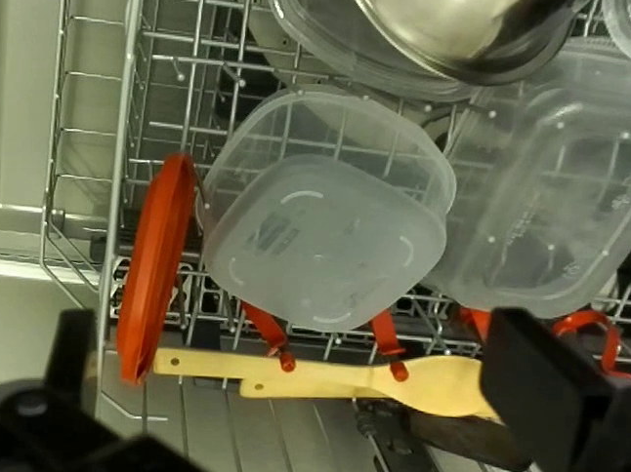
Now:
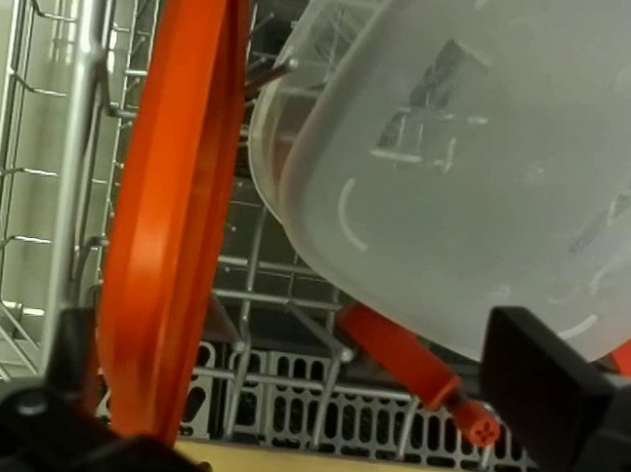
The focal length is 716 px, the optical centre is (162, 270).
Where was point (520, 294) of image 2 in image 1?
[314, 302]
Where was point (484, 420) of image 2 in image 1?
[290, 361]
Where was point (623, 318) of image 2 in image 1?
[363, 313]
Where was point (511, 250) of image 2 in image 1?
[310, 286]
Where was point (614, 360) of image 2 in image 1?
[369, 325]
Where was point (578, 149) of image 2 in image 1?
[334, 251]
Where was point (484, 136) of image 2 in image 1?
[293, 243]
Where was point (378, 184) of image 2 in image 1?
[247, 258]
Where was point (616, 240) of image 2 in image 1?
[355, 286]
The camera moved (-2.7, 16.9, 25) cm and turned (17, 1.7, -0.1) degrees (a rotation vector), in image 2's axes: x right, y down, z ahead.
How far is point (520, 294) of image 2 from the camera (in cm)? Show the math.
Same point in image 1: (314, 302)
Lens distortion: small
Corrected for the turn = (314, 302) rotated by (-17, -1.7, 0.1) degrees = (300, 524)
Parallax in y = 524 - 294 = 230 px
Pixels from centre = 524 - 270 = 254 px
Depth = (focal length · move down - pixels from centre · move ahead) / parallax = (716 · 16.9 - 254 · 25) / 230 = (12100.4 - 6350) / 230 = 5750.4 / 230 = 25.0 cm
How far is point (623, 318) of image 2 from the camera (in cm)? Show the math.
Same point in image 1: (363, 313)
Lens distortion: small
Corrected for the turn = (363, 313) rotated by (-17, -1.7, 0.1) degrees = (352, 536)
Parallax in x = 352 - 623 = -271 px
Pixels from centre = 352 - 162 = 190 px
Depth = (focal length · move right - pixels from centre · move ahead) / parallax = (716 · (-2.7) - 190 · 25) / (-271) = (-1933.2 - 4750) / (-271) = -6683.2 / (-271) = 24.7 cm
